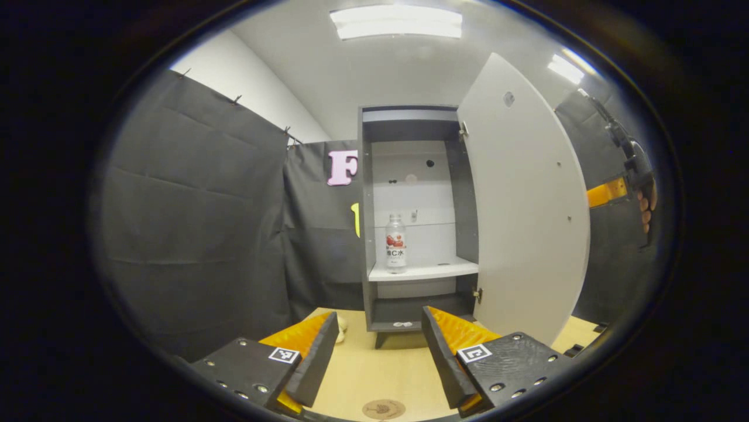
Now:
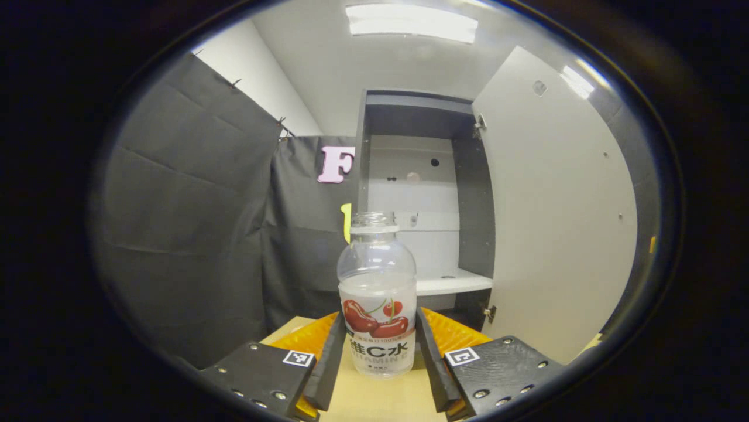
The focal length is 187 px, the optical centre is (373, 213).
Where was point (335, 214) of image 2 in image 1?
[346, 213]
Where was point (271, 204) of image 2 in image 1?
[288, 209]
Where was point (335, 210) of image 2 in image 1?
[346, 210]
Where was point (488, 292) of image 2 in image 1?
[475, 276]
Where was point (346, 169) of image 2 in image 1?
[353, 171]
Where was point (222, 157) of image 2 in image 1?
[237, 171]
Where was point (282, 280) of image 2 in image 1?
[304, 276]
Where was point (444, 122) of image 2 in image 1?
[434, 128]
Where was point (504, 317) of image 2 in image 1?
[491, 298]
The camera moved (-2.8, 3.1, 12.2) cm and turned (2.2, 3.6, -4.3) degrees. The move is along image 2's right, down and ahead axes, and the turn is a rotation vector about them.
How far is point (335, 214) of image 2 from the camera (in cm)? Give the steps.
In image 1: (346, 213)
Lens distortion: small
Without the rotation = (346, 213) rotated by (-2.2, -3.6, 4.3) degrees = (334, 218)
Parallax in y = 218 - 214 = 4 px, too small to triangulate
Depth ≈ 114.4 cm
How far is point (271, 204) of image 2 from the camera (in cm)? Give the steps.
In image 1: (288, 209)
Lens distortion: too large to triangulate
Depth ≈ 110.1 cm
